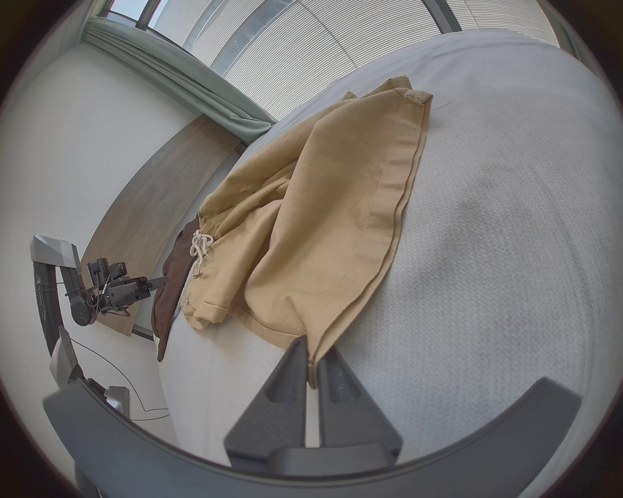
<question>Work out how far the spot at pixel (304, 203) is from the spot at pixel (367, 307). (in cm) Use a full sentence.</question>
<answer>The distance from the spot at pixel (304, 203) to the spot at pixel (367, 307) is 7.6 centimetres.</answer>
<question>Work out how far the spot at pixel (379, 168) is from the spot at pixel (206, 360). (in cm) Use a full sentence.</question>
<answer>The distance from the spot at pixel (379, 168) to the spot at pixel (206, 360) is 25.8 centimetres.</answer>
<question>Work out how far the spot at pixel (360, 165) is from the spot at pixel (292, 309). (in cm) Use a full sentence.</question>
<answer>The distance from the spot at pixel (360, 165) to the spot at pixel (292, 309) is 10.7 centimetres.</answer>
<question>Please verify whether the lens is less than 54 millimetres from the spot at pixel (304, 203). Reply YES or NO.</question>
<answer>NO</answer>
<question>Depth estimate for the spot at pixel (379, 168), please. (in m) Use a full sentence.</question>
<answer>Along the camera's viewing axis, the spot at pixel (379, 168) is 0.105 metres out.</answer>
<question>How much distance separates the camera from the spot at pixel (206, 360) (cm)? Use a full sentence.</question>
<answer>The range from the camera to the spot at pixel (206, 360) is 15.7 centimetres.</answer>
